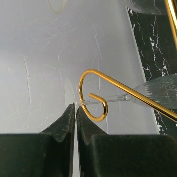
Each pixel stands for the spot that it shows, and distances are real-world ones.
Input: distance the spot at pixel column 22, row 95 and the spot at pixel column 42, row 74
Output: Roughly 66mm.
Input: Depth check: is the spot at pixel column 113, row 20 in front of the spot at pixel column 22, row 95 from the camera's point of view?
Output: No.
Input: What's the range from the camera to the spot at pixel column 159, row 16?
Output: Roughly 366mm.
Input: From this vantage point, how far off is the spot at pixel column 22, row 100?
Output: Roughly 314mm.
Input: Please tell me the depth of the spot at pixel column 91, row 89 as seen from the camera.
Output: Roughly 397mm.
